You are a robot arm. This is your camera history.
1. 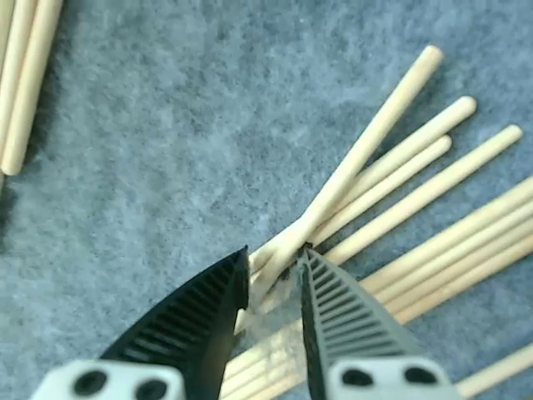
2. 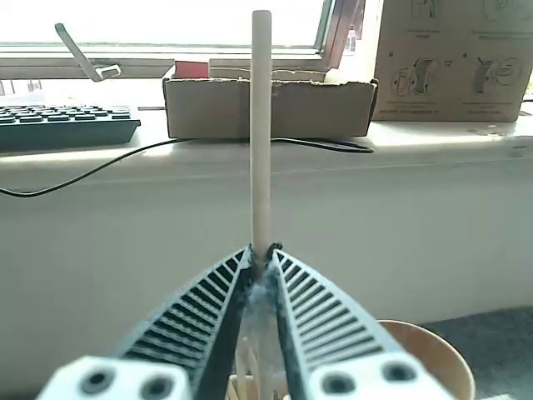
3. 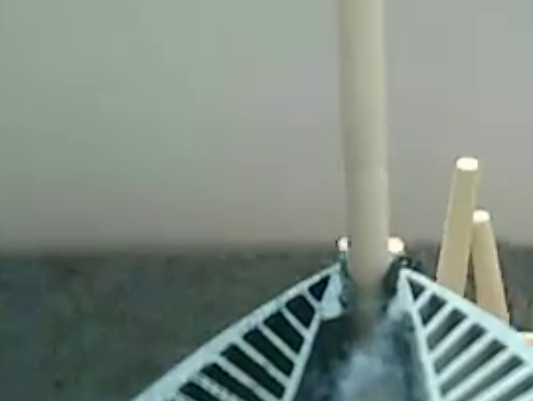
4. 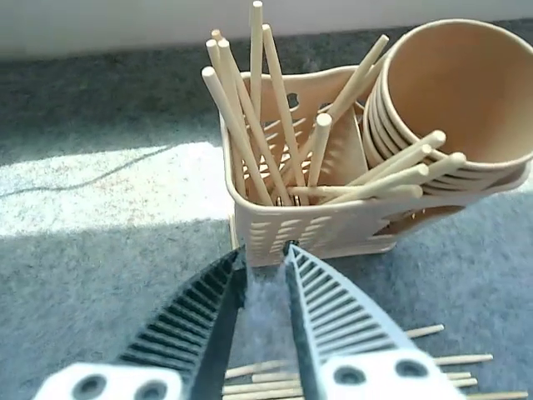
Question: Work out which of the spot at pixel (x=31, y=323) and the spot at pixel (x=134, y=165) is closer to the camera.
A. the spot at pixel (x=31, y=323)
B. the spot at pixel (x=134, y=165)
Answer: A

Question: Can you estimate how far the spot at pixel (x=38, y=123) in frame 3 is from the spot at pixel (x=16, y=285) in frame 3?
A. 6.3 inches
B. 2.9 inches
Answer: B

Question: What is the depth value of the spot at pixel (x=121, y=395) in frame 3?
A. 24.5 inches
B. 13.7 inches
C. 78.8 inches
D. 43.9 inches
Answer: B

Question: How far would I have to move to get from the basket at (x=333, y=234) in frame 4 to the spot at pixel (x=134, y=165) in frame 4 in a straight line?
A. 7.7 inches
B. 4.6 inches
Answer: A

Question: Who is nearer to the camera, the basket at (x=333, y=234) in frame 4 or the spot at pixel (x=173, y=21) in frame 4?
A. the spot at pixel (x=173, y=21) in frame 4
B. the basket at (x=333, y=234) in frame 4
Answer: B

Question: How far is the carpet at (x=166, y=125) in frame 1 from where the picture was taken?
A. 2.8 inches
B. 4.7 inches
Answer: B

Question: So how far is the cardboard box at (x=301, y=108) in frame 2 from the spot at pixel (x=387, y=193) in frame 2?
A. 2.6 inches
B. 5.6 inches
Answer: B

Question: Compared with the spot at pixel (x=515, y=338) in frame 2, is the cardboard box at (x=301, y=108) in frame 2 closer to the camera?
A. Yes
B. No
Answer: A

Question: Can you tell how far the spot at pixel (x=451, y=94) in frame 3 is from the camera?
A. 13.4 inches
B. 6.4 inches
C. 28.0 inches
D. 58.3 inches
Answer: A

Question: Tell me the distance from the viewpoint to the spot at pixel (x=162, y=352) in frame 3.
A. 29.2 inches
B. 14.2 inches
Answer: B

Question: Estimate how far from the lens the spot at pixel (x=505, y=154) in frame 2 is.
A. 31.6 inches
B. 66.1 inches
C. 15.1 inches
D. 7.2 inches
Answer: C

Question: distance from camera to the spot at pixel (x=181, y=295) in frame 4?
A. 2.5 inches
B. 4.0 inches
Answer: B

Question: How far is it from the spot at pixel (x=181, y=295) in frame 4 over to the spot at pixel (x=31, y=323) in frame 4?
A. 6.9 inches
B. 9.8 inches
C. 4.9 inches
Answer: B

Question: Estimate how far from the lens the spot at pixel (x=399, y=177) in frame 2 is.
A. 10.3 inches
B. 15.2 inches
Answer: B

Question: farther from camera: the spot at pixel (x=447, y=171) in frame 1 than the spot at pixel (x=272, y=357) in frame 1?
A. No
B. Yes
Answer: A

